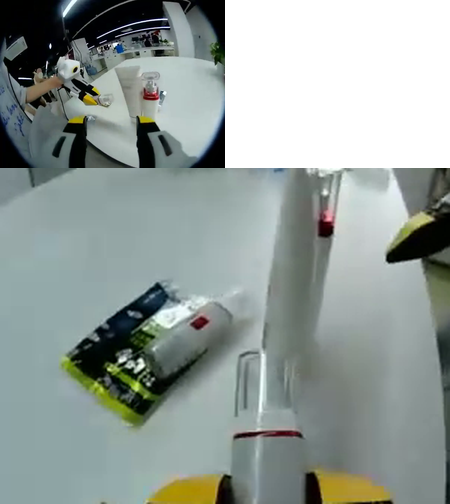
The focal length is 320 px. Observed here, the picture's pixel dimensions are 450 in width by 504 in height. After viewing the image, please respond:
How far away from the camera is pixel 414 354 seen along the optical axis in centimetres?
27.5

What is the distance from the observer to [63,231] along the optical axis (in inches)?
20.81

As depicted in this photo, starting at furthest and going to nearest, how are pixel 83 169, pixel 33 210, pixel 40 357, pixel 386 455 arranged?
1. pixel 83 169
2. pixel 33 210
3. pixel 40 357
4. pixel 386 455

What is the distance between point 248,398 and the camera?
0.127 metres

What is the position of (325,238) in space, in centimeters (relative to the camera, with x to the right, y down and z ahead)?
(6.7, -6.6, 20.1)

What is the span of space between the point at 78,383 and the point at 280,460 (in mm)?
222

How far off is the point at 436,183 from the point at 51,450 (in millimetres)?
2320

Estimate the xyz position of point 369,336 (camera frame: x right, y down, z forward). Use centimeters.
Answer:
(14.4, 0.1, 29.6)

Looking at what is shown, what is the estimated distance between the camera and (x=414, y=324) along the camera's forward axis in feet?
1.007

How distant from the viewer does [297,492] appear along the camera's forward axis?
3.85 inches

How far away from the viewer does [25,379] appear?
269 millimetres

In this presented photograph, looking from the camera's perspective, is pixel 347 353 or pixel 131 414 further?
pixel 347 353

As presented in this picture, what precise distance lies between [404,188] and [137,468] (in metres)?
2.398

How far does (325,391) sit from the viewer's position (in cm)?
25.2

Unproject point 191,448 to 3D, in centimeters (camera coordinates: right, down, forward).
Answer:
(-2.5, 8.1, 21.9)

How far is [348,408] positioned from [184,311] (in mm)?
187

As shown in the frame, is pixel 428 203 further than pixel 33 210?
Yes

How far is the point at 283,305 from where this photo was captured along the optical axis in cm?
18.1

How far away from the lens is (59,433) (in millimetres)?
227

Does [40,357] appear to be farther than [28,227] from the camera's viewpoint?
No

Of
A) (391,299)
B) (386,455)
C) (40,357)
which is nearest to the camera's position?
(386,455)

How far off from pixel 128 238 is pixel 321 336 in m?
0.340

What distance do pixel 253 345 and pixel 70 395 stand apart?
175 millimetres
